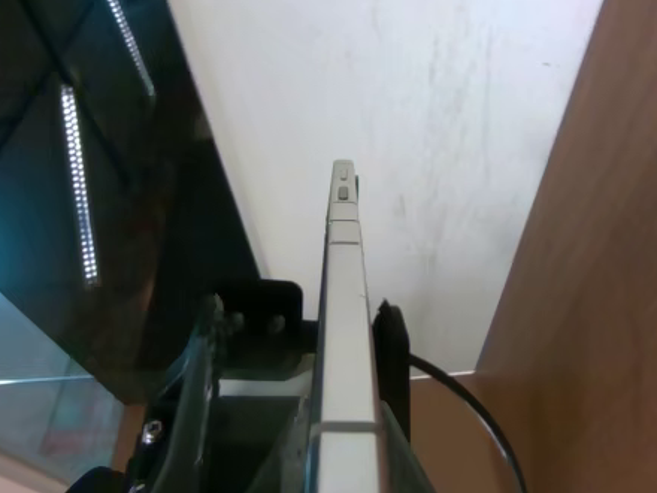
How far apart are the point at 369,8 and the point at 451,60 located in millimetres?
96

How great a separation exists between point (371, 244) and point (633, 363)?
0.356m

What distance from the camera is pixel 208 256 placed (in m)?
0.692

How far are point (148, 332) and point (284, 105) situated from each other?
1.762 ft

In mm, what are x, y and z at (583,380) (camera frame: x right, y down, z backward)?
(274, 144, -507)

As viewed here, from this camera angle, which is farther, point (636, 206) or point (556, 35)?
point (556, 35)

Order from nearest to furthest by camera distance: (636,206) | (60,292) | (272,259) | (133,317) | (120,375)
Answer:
(636,206)
(272,259)
(60,292)
(133,317)
(120,375)

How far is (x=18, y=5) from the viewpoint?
1.384ft

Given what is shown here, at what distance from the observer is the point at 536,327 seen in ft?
2.073

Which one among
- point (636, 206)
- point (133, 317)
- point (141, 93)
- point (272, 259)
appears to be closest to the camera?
point (636, 206)

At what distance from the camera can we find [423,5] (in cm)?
41.9

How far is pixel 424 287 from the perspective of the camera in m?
0.764

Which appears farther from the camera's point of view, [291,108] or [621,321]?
[291,108]

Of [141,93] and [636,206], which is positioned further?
[141,93]

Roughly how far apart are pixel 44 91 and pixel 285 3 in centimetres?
25.8

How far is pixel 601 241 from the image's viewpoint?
1.477 feet

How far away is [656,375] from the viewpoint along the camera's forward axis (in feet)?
1.231

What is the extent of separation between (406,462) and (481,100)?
19.18 inches

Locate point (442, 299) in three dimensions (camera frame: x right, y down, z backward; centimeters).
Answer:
(18.9, 8.7, -79.2)

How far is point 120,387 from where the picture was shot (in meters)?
1.025

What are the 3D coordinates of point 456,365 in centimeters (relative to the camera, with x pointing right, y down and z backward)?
(26.5, 24.5, -99.0)

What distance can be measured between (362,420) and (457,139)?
502mm

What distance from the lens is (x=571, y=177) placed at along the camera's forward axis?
19.74 inches
